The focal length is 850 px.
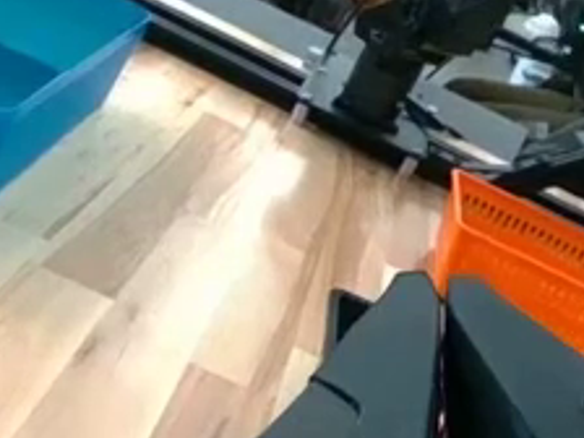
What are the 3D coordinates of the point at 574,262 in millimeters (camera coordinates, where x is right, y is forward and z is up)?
(217, 633, -33)

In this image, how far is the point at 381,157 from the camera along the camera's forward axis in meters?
0.748

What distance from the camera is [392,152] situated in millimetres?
743

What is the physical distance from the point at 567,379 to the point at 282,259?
0.445 m

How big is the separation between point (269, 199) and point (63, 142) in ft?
0.454

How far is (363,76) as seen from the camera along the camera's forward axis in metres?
0.749

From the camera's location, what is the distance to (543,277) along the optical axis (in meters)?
0.533

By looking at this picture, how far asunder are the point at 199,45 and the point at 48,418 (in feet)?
1.569

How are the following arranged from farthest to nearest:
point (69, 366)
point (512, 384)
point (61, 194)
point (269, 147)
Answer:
point (269, 147)
point (61, 194)
point (69, 366)
point (512, 384)

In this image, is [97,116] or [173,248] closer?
[173,248]

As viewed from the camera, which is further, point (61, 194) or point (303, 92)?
point (303, 92)

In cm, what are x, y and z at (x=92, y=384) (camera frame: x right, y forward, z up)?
(-8.0, 35.6, -6.7)

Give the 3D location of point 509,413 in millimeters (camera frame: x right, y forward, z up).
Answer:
(19, 73, -17)

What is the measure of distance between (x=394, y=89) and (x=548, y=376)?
68.7 centimetres

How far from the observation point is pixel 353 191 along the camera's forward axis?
65.8cm

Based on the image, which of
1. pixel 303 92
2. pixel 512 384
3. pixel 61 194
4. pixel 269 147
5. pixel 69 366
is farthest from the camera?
pixel 303 92

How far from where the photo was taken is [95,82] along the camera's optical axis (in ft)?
1.689

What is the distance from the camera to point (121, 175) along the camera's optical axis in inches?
20.46

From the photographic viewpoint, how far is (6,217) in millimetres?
432

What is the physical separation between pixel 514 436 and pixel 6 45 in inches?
23.78

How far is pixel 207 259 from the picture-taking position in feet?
1.576

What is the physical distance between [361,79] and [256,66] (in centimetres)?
10.0

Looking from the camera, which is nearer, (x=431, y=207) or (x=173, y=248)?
(x=173, y=248)
